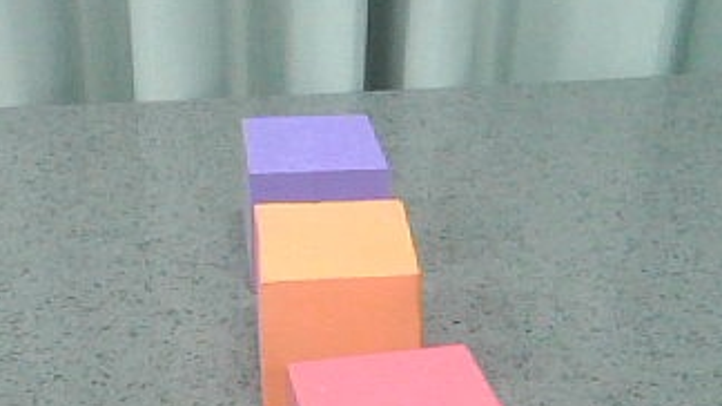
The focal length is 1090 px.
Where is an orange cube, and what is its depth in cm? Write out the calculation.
Pixel: (342, 279)
Opposite edges: (260, 309), (420, 303)
Size in pixels = sqrt((420 - 260)^2 + (309 - 303)^2) = 160 px
Physical size: about 5.9 cm
Distance from the camera = focal length * physical size / size in pixels = 1090 * 5.9 / 160 = 40.2 cm
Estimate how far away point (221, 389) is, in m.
0.437
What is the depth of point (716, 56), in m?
0.794
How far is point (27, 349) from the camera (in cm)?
45.8
